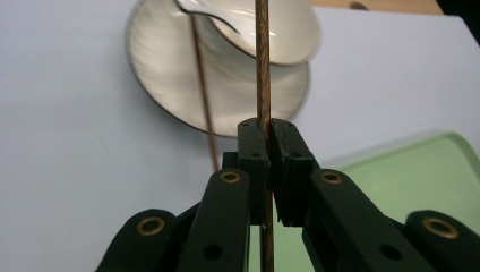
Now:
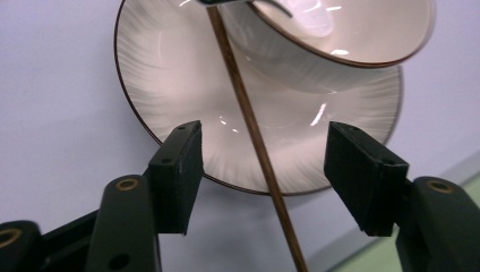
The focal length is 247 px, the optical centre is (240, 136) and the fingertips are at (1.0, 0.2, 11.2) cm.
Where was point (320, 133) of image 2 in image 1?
[252, 112]
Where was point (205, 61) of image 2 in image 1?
[184, 53]
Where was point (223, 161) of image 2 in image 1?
[183, 113]
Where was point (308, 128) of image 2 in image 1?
[243, 108]
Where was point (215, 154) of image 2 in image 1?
[178, 108]
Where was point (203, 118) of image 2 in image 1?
[176, 88]
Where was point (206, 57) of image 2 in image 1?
[185, 51]
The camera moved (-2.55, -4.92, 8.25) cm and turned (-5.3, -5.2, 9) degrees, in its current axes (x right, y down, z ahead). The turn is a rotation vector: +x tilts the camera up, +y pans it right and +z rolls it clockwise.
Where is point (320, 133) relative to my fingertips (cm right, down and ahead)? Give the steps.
Same point in image 1: (252, 112)
Lens distortion: small
With the camera's turn undone = (252, 112) rotated by (5.3, 5.2, -9) degrees = (269, 85)
Parallax in x = 269 - 320 = -51 px
Pixels from centre = 269 - 240 = 29 px
Depth = (focal length × move right - pixels from centre × move ahead) / parallax = (247 × (-2.55) - 29 × 8.25) / (-51) = (-629.85 - 239.25) / (-51) = -869.1 / (-51) = 17.0 cm
Right of the camera = (x - centre x) × depth / focal length = (320 - 240) × 17.0 / 247 = 5.5 cm
Down from the camera = (y - centre y) × depth / focal length = (133 - 136) × 17.0 / 247 = -0.2 cm
From the fingertips = (right, down, depth) - fingertips = (5.5, -0.2, 17.0) - (1.0, 0.2, 11.2) = (4.5, -0.4, 5.8) cm
Between the fingers? no
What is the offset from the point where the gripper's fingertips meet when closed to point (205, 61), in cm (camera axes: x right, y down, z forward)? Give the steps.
Same point in image 1: (184, 53)
Lens distortion: small
With the camera's turn undone = (184, 53) rotated by (5.3, 5.2, -9) degrees = (191, 37)
Parallax in y = 37 - 61 = -24 px
Pixels from centre = 37 - 136 = -99 px
Depth = (focal length × move down - pixels from centre × move ahead) / parallax = (247 × (-4.92) - (-99) × 8.25) / (-24) = (-1215.24 - (-816.75)) / (-24) = -398.49 / (-24) = 16.6 cm
Right of the camera = (x - centre x) × depth / focal length = (205 - 240) × 16.6 / 247 = -2.4 cm
Down from the camera = (y - centre y) × depth / focal length = (61 - 136) × 16.6 / 247 = -5.0 cm
From the fingertips = (right, down, depth) - fingertips = (-2.4, -5.0, 16.6) - (1.0, 0.2, 11.2) = (-3.4, -5.2, 5.4) cm
Between the fingers? no
